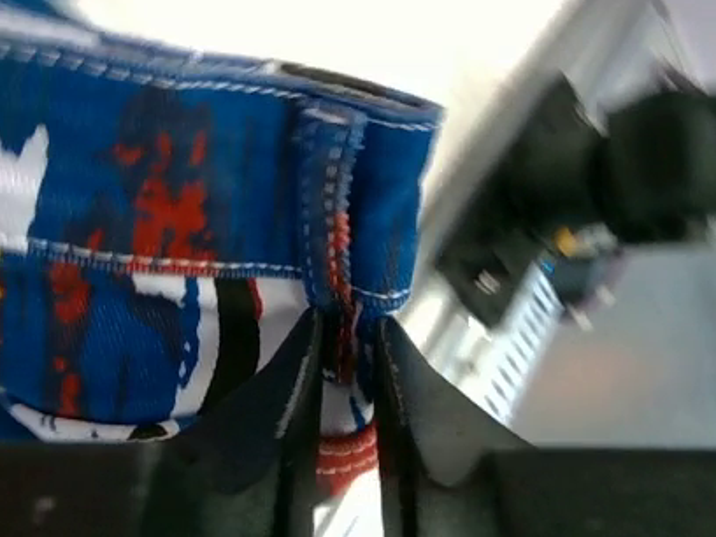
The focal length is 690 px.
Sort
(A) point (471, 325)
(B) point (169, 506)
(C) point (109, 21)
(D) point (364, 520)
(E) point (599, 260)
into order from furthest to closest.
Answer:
1. (E) point (599, 260)
2. (A) point (471, 325)
3. (D) point (364, 520)
4. (C) point (109, 21)
5. (B) point (169, 506)

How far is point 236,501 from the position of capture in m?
0.04

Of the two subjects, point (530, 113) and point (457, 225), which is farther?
point (530, 113)

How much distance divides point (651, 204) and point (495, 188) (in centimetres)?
10.3

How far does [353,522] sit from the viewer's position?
1.170 feet

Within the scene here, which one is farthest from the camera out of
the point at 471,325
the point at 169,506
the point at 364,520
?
the point at 471,325

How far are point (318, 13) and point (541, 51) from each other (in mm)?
213

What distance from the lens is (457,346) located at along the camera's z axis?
0.41m

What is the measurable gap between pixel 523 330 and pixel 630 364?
15.0 centimetres

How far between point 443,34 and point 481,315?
7.03 inches

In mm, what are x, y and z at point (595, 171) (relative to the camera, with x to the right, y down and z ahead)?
(134, -55, 387)

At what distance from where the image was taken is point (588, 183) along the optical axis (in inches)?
15.46

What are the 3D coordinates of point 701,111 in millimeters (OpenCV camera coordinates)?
(167, -77, 331)

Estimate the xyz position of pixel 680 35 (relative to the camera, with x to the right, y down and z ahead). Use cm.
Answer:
(31.3, -22.6, 65.7)

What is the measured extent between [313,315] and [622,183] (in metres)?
0.27

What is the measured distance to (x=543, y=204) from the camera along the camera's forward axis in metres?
0.42

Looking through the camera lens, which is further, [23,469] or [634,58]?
[634,58]

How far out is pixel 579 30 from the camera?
0.54m

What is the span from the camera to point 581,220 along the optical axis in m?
0.41

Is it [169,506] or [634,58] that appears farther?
[634,58]

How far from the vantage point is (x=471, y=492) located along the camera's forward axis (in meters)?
0.04

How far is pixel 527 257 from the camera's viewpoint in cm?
44.7

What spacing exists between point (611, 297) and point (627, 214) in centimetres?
19.5
